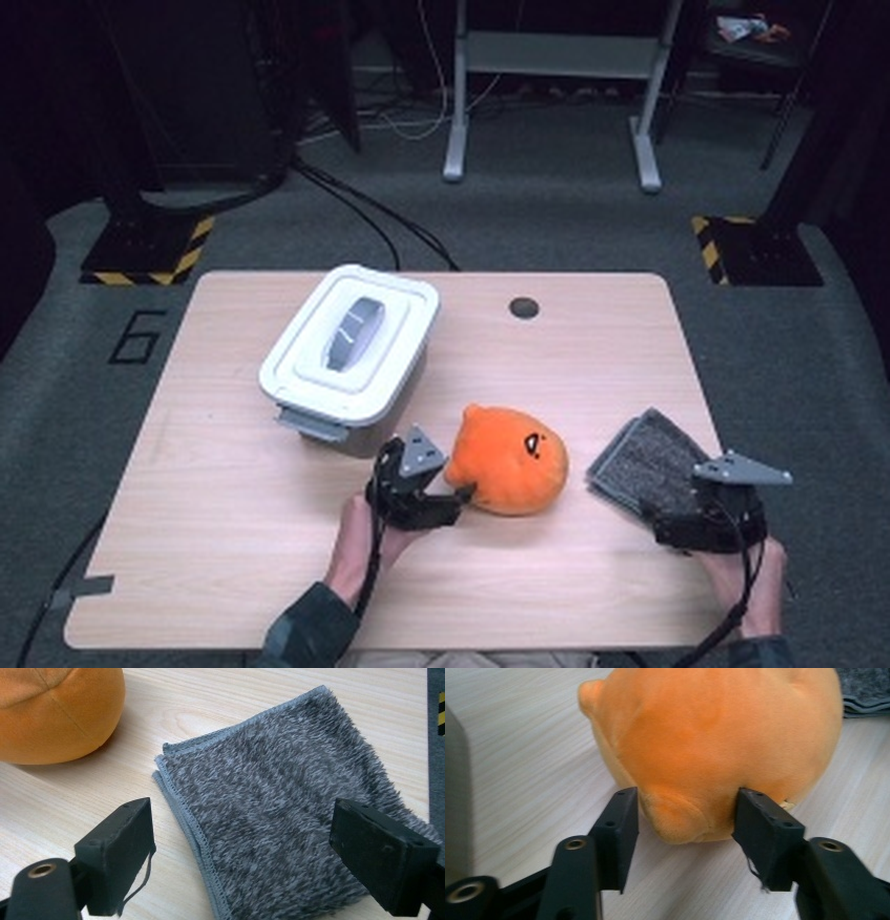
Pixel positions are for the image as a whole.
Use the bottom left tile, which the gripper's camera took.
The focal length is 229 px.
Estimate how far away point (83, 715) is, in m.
0.147
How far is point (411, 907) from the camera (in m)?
0.063
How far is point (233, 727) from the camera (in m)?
0.178
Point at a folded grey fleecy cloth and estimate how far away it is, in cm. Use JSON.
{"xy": [283, 810], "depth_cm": 14.4}
